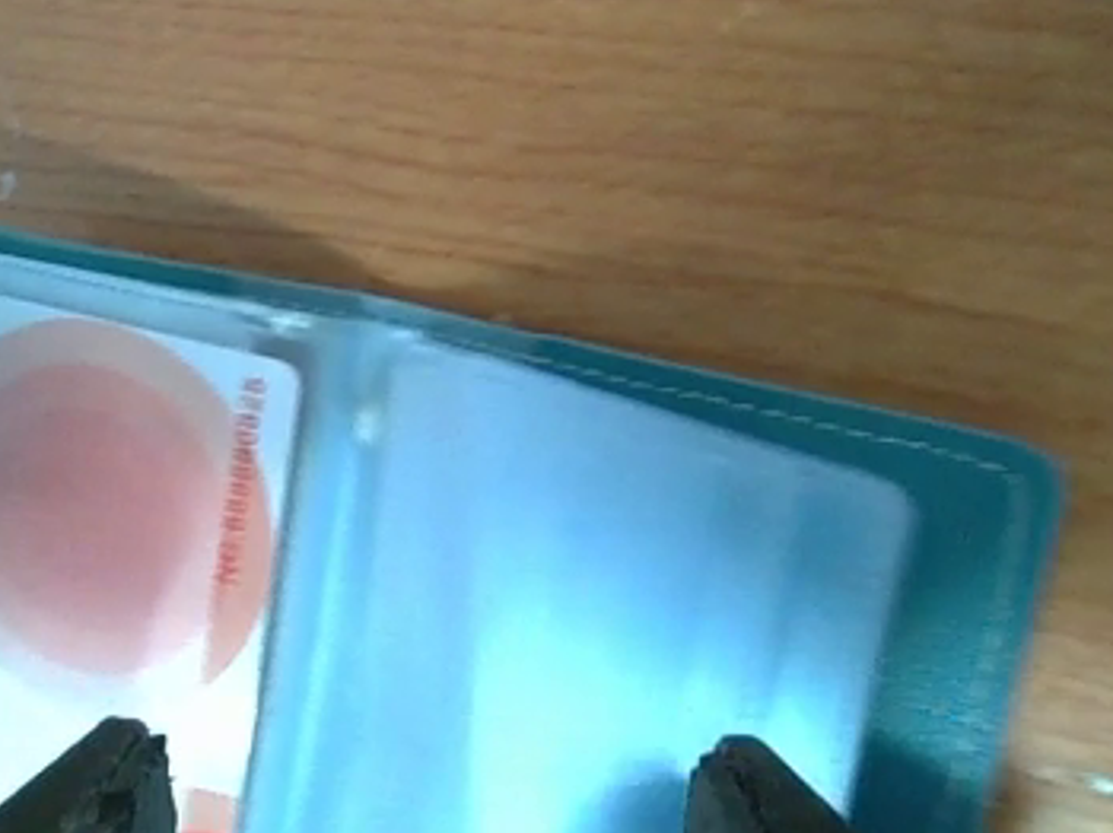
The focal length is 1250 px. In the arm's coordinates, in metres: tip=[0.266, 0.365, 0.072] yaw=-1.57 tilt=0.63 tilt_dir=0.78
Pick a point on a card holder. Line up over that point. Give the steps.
Card holder: at (567, 564)
Spot straight below the gripper: (608, 655)
Offset right in the picture ≈ -0.006 m
Offset up in the picture ≈ 0.009 m
Picture right, in the arm's axes = (cos(yaw), sin(yaw)) = (cos(-1.57), sin(-1.57)) = (0.001, -1.000)
Picture up, in the arm's axes = (-sin(yaw), cos(yaw)) = (1.000, 0.001)
Move = offset right · picture right + offset up · picture up = -0.006 · (0.001, -1.000) + 0.009 · (1.000, 0.001) = (0.009, 0.006) m
New position = tip + move = (0.266, 0.365) + (0.009, 0.006) = (0.275, 0.371) m
Length of the move = √(0.009² + 0.006²) = 0.011 m
Already lined up (within 0.02 m)? 0.011 < 0.02, so yes
